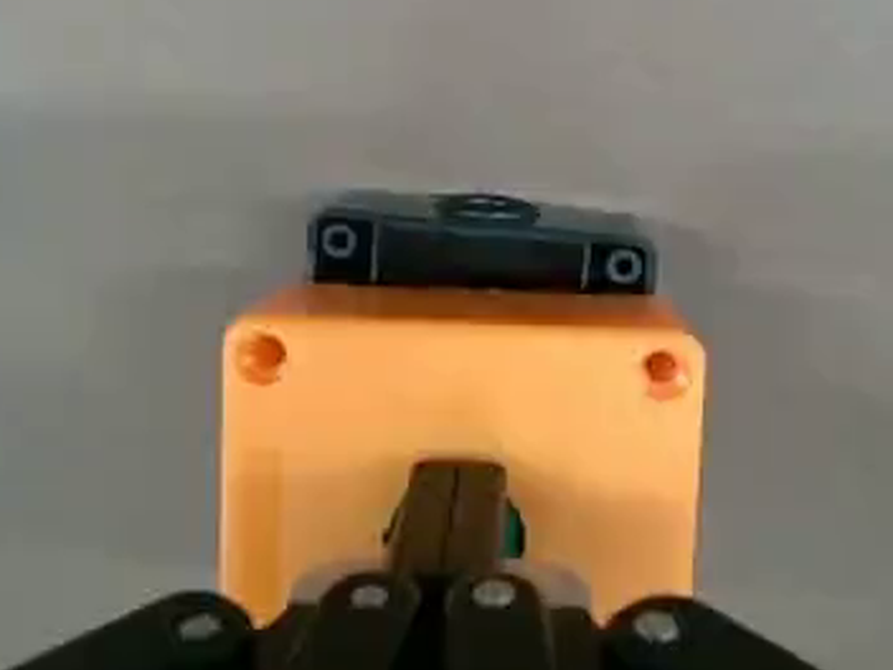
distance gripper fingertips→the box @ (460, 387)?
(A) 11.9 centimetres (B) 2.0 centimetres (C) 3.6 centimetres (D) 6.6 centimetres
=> B
